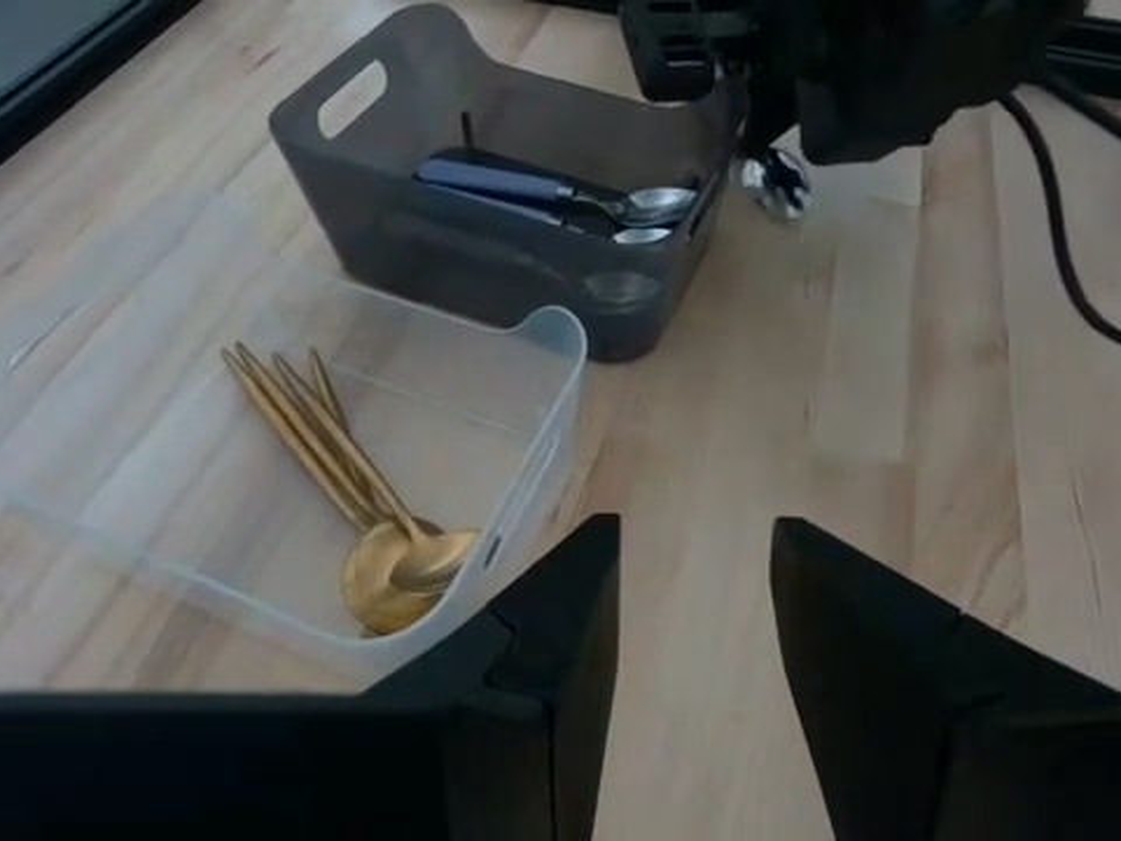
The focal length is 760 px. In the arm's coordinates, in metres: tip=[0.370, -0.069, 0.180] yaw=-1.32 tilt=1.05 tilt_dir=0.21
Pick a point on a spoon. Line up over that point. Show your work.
Spoon: at (648, 209)
Where the gripper would land: (633, 835)
Error right in the image ≈ 0.003 m
Error up in the image ≈ 0.298 m
Image right, in the arm's axes = (cos(yaw), sin(yaw)) = (cos(-1.32), sin(-1.32)) = (0.248, -0.969)
Image up, in the arm's axes = (-sin(yaw), cos(yaw)) = (0.969, 0.248)
Move = error right × image right + error up × image up = 0.003 × (0.248, -0.969) + 0.298 × (0.969, 0.248) = (0.290, 0.071) m
Target = tip + move = (0.370, -0.069) + (0.290, 0.071) = (0.660, 0.002) m
Distance to move = √(0.290² + 0.071²) = 0.299 m
Lined up to begin with (within 0.02 m)? 0.299 ≥ 0.02, so no
